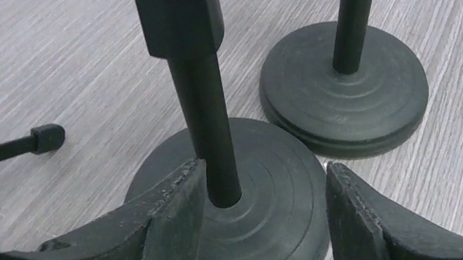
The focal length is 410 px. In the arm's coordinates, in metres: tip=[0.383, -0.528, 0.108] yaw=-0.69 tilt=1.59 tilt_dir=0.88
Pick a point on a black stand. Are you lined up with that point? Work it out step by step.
Black stand: at (265, 224)
Going straight down, the gripper lands at: (273, 245)
Offset right in the image ≈ -0.004 m
Offset up in the image ≈ 0.010 m
Image right, in the arm's axes = (cos(yaw), sin(yaw)) = (cos(-0.69), sin(-0.69)) = (0.771, -0.637)
Image up, in the arm's axes = (-sin(yaw), cos(yaw)) = (0.637, 0.771)
Move = offset right × image right + offset up × image up = -0.004 × (0.771, -0.637) + 0.010 × (0.637, 0.771) = (0.003, 0.010) m
New position = tip + move = (0.383, -0.528) + (0.003, 0.010) = (0.386, -0.518) m
Length of the move = √(0.003² + 0.010²) = 0.010 m
Lined up (within 0.02 m)? 0.010 < 0.02, so yes
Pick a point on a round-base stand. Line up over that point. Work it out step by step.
Round-base stand: at (351, 115)
Going straight down, the gripper lands at: (273, 245)
Offset right in the image ≈ 0.047 m
Offset up in the image ≈ 0.075 m
Image right, in the arm's axes = (cos(yaw), sin(yaw)) = (cos(-0.69), sin(-0.69)) = (0.771, -0.637)
Image up, in the arm's axes = (-sin(yaw), cos(yaw)) = (0.637, 0.771)
Move = offset right × image right + offset up × image up = 0.047 × (0.771, -0.637) + 0.075 × (0.637, 0.771) = (0.084, 0.028) m
New position = tip + move = (0.383, -0.528) + (0.084, 0.028) = (0.467, -0.500) m
Length of the move = √(0.084² + 0.028²) = 0.089 m
Lined up before the move (within 0.02 m)? 0.089 ≥ 0.02, so no
